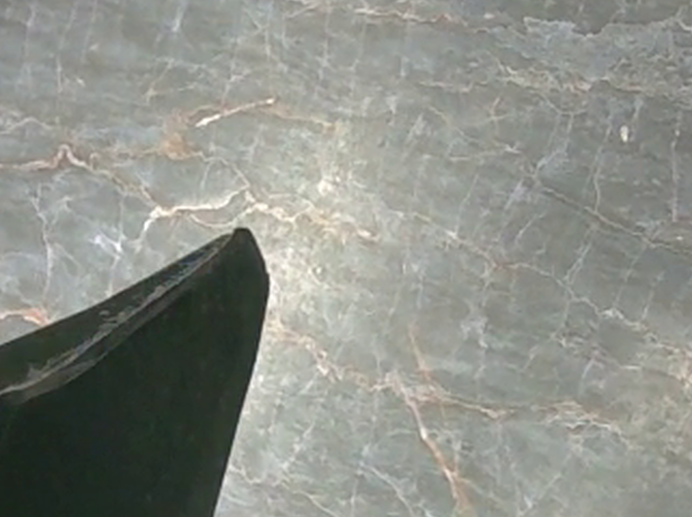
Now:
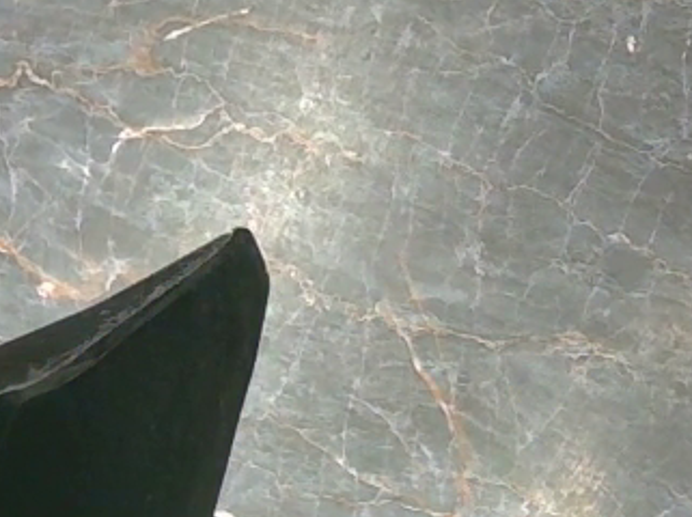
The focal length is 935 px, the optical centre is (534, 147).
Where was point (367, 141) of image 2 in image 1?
[381, 221]
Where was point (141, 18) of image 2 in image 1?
[174, 106]
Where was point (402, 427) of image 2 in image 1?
[407, 493]
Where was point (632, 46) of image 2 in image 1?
[626, 136]
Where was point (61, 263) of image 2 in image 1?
hidden
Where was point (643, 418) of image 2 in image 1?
[636, 486]
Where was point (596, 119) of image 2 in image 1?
[592, 202]
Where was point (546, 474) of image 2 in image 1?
out of view
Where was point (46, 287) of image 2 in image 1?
hidden
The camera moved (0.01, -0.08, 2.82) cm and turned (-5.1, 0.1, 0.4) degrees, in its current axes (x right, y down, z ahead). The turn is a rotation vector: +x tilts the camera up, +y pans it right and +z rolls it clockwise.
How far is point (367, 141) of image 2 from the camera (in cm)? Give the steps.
In image 1: (381, 221)
Lens distortion: small
Corrected for the turn = (381, 221) rotated by (5.1, -0.1, -0.4) degrees = (380, 139)
Parallax in x = 380 - 367 = 13 px
Pixels from centre = 380 - 534 = -154 px
Depth = (focal length * move right - pixels from centre * move ahead) / parallax = (935 * 0.01 - (-154) * 2.82) / 13 = (9.35 - (-434.28)) / 13 = 443.63 / 13 = 34.1 cm
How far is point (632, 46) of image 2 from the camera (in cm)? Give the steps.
In image 1: (626, 136)
Lens distortion: small
Corrected for the turn = (626, 136) rotated by (5.1, -0.1, -0.4) degrees = (624, 52)
Parallax in x = 624 - 632 = -8 px, too small to triangulate
Estimated depth ~ 33.4 cm
